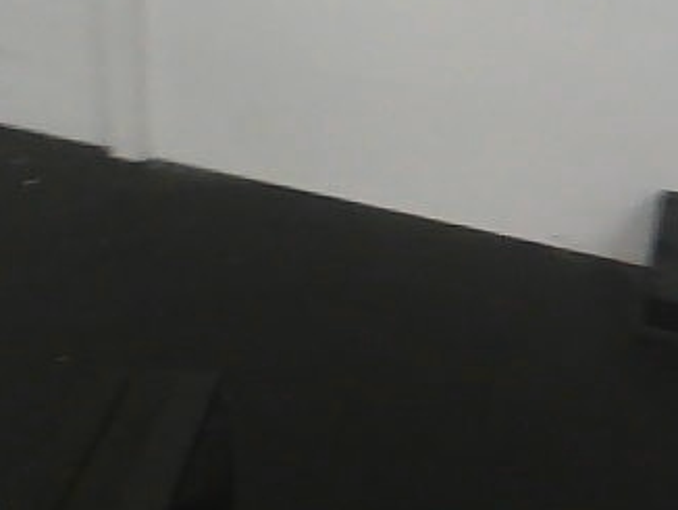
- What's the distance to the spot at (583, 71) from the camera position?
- 28.3 inches.
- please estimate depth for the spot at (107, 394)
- 4.4 inches.
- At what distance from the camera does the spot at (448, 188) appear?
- 31.5 inches.
